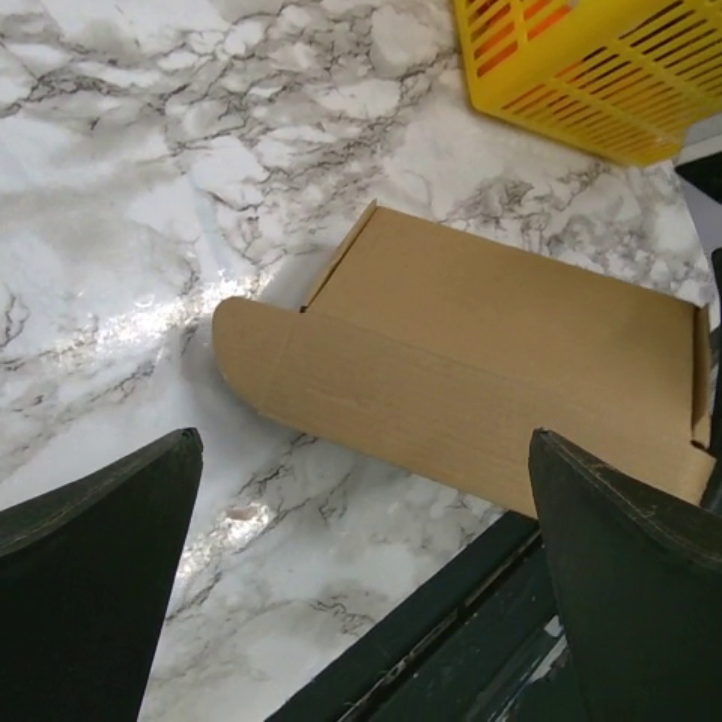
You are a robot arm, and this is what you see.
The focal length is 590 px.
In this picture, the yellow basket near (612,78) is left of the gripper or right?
right

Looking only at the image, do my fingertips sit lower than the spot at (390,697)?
no

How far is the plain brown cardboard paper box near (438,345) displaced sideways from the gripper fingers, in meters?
0.028 to the right

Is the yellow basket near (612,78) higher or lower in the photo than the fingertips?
higher

